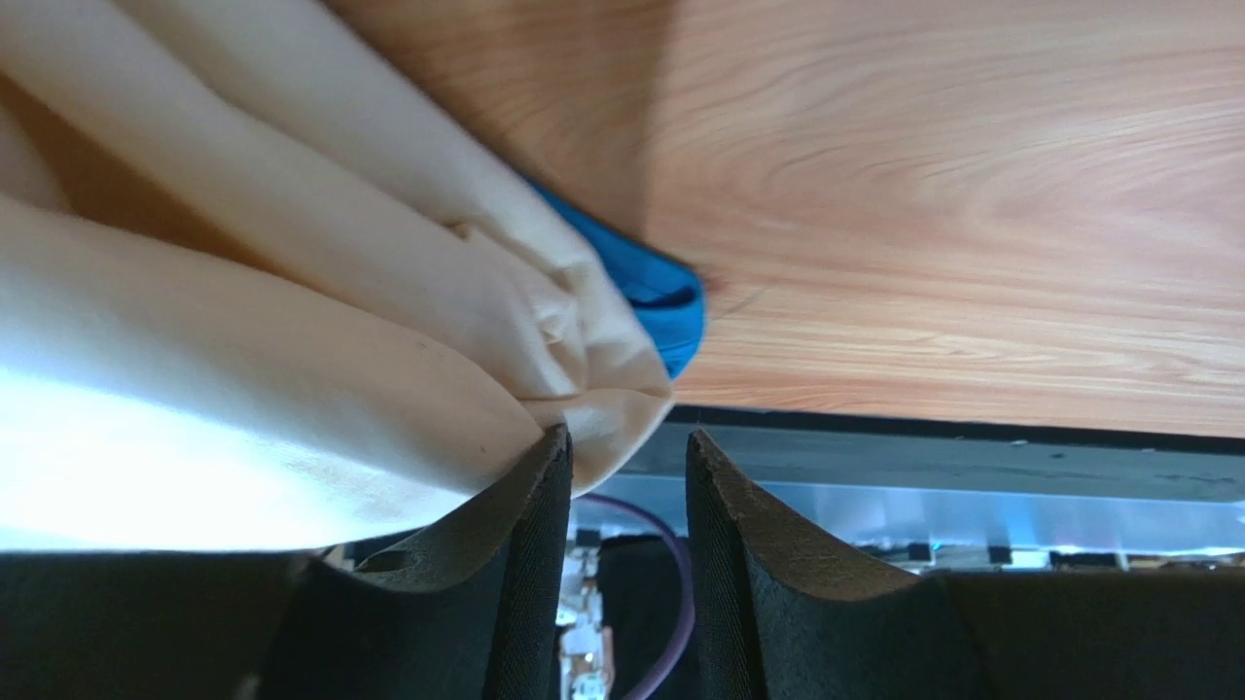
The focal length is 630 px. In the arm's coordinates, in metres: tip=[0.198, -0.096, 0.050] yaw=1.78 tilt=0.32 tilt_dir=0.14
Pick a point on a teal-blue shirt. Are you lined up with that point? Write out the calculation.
Teal-blue shirt: at (660, 314)
Where the gripper would land: (630, 374)
Gap right in the image ~ 0.007 m
Gap up in the image ~ -0.009 m (measured parallel to the ground, though from here the point appears above the landing spot)
Image right, in the arm's axes = (cos(yaw), sin(yaw)) = (cos(1.78), sin(1.78)) = (-0.208, 0.978)
Image up, in the arm's axes = (-sin(yaw), cos(yaw)) = (-0.978, -0.208)
Move = gap right * image right + gap up * image up = 0.007 * (-0.208, 0.978) + (-0.009) * (-0.978, -0.208) = (0.007, 0.009) m
Target = tip + move = (0.198, -0.096) + (0.007, 0.009) = (0.205, -0.087) m
Distance to move = sqrt(0.007**2 + 0.009**2) = 0.011 m
Lined up (within 0.02 m)? 0.011 < 0.02, so yes
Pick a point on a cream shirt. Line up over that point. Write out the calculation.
Cream shirt: at (293, 365)
Where the gripper would land: (630, 374)
Gap right in the image ~ -0.047 m
Gap up in the image ~ 0.061 m
Image right, in the arm's axes = (cos(yaw), sin(yaw)) = (cos(1.78), sin(1.78)) = (-0.208, 0.978)
Image up, in the arm's axes = (-sin(yaw), cos(yaw)) = (-0.978, -0.208)
Move = gap right * image right + gap up * image up = -0.047 * (-0.208, 0.978) + 0.061 * (-0.978, -0.208) = (-0.050, -0.059) m
Target = tip + move = (0.198, -0.096) + (-0.050, -0.059) = (0.148, -0.155) m
Distance to move = sqrt((-0.050)**2 + (-0.059)**2) = 0.077 m
Lined up before the move (within 0.02 m)? 0.077 >= 0.02, so no
